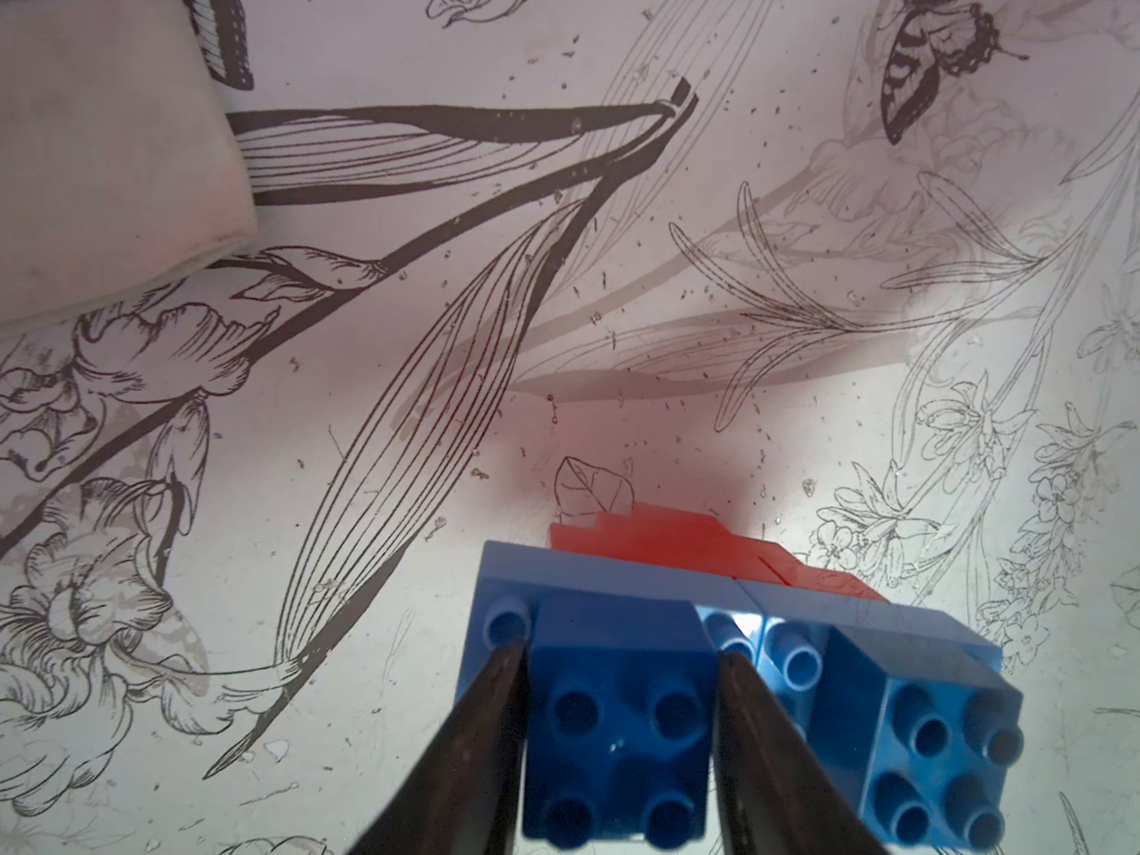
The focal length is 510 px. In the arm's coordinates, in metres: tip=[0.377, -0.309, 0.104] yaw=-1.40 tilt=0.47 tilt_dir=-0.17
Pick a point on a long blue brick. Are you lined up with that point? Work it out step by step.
Long blue brick: pixel (521, 574)
Going straight down, the gripper lands at: (623, 679)
Error right in the picture ~ -0.019 m
Error up in the picture ~ 0.014 m
Picture right, in the arm's axes = (cos(yaw), sin(yaw)) = (cos(-1.40), sin(-1.40)) = (0.170, -0.985)
Picture up, in the arm's axes = (-sin(yaw), cos(yaw)) = (0.985, 0.170)
Move = error right * picture right + error up * picture up = -0.019 * (0.170, -0.985) + 0.014 * (0.985, 0.170) = (0.011, 0.021) m
Goal = tip + move = (0.377, -0.309) + (0.011, 0.021) = (0.388, -0.288) m
Length of the move = sqrt(0.011**2 + 0.021**2) = 0.024 m
Lined up (within 0.02 m)? 0.024 >= 0.02, so no
